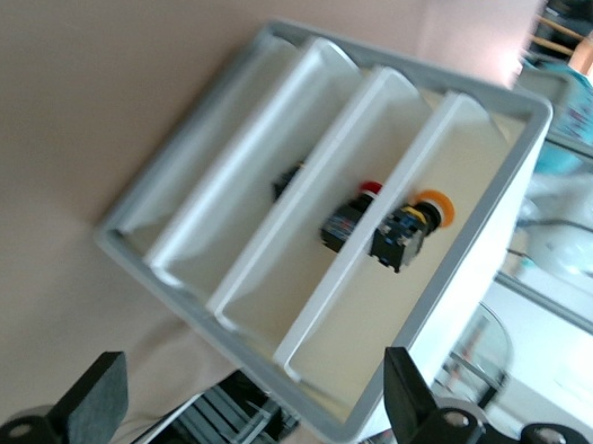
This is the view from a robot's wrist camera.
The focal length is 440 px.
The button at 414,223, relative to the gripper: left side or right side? From what I can see, right.
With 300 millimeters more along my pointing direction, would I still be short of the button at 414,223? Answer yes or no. No.
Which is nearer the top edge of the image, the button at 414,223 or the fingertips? The button at 414,223 is nearer the top of the image than the fingertips.
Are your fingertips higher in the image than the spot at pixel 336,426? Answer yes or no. Yes.
